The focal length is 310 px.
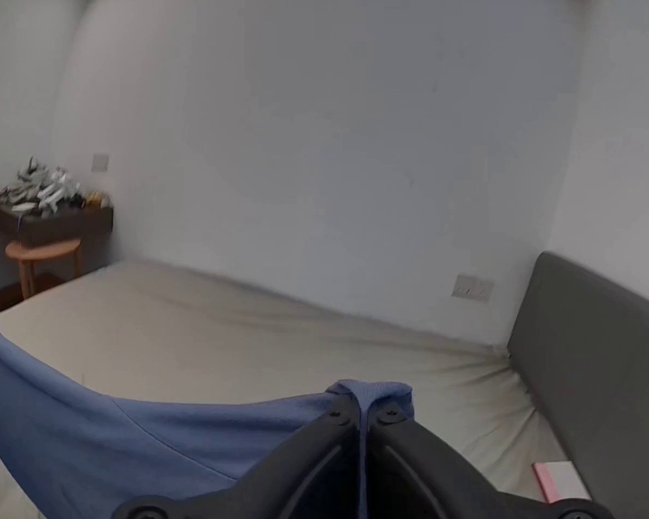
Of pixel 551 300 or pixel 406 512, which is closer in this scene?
pixel 406 512

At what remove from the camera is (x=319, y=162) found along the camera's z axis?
1299 millimetres

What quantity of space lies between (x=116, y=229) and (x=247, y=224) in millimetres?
946

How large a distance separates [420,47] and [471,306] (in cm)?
119.7

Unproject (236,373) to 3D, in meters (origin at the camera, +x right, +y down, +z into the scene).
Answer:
(-0.272, 0.341, 0.871)

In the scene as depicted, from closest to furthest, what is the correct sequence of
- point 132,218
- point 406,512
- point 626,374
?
point 406,512
point 626,374
point 132,218

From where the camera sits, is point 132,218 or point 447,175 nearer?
point 447,175

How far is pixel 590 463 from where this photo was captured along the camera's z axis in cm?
47.3

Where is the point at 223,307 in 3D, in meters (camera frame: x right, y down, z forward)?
(-0.428, 0.198, 1.255)

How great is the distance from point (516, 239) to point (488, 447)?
89.8 centimetres

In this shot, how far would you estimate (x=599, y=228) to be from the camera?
77.8 centimetres

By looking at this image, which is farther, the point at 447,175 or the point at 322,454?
the point at 447,175

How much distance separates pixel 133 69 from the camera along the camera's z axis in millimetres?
1395

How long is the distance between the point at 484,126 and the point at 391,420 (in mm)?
1362

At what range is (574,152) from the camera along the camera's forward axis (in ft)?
3.241

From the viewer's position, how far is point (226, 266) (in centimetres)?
150.5

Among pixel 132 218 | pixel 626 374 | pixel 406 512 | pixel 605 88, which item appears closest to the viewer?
pixel 406 512

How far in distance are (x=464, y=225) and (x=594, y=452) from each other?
100.1cm

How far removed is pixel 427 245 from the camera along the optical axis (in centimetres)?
127.5

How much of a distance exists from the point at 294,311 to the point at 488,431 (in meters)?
0.905

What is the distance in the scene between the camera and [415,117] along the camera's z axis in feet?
3.840

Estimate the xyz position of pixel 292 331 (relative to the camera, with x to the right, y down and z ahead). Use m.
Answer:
(-0.127, 0.280, 1.177)

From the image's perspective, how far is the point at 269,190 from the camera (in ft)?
4.500
